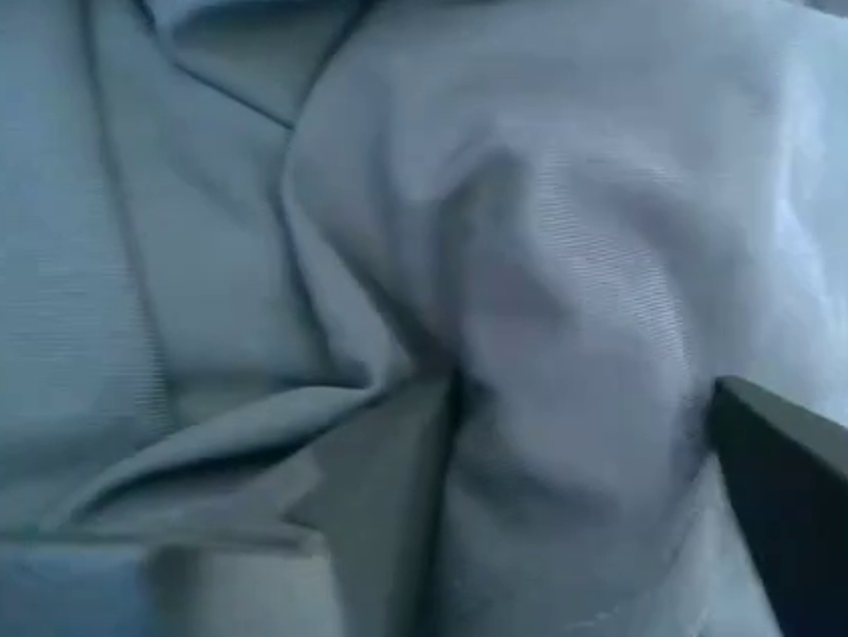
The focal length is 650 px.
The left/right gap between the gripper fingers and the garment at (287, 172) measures 4.7 cm left.
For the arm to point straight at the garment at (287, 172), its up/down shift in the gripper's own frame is 3.8 cm up.
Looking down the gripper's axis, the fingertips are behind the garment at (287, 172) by 0.8 cm.
